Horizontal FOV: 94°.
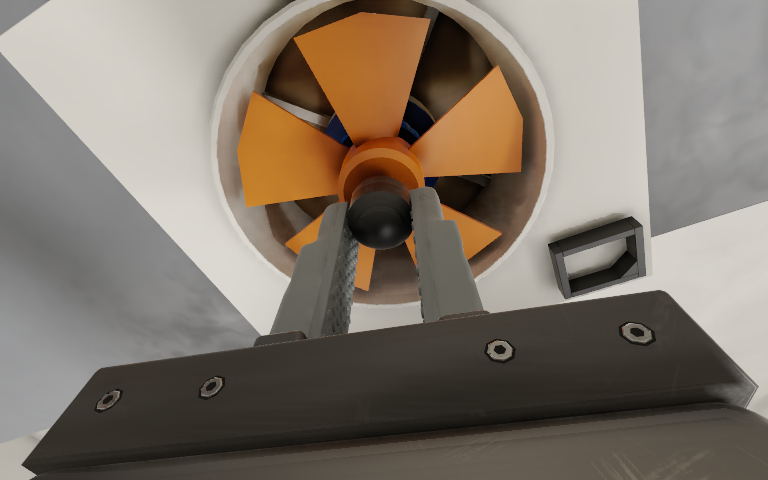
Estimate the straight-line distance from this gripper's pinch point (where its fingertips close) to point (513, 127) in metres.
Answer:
0.072

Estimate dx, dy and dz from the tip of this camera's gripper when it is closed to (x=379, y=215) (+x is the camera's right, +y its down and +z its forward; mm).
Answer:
(-1, 1, -22)

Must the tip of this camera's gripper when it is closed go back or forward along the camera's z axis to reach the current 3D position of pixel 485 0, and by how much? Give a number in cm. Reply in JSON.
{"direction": "back", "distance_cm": 1.8}

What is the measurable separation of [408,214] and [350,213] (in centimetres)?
2.2

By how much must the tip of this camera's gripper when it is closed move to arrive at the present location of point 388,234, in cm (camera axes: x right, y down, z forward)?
(0.2, 0.8, -1.9)

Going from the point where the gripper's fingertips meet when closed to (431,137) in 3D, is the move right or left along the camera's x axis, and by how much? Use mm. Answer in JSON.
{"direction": "right", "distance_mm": 22}

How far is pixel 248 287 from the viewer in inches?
8.37

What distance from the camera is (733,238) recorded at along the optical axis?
1231 mm

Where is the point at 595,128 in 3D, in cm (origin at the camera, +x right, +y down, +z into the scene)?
(9.5, -5.0, 16.0)

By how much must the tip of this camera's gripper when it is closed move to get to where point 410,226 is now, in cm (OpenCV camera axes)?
(1.0, 0.5, -1.5)

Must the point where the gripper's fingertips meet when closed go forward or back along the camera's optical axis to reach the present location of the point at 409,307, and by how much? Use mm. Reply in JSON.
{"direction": "forward", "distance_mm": 68}

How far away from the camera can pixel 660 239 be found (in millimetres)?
1235

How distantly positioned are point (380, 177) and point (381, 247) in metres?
0.028

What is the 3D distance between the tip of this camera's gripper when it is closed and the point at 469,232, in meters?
0.058

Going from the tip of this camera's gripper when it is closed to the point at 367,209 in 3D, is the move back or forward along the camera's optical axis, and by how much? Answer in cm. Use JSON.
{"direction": "back", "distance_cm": 2.2}

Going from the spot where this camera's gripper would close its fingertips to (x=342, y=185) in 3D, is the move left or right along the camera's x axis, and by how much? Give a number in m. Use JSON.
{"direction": "left", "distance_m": 0.018}

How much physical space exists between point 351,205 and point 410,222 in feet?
0.077

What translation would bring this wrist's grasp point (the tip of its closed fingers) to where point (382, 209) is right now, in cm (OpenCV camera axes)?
(0.0, -0.1, -2.2)

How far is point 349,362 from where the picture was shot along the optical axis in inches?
2.45

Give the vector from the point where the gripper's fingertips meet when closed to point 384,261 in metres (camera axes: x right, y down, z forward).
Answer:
(0.001, 0.025, 0.092)
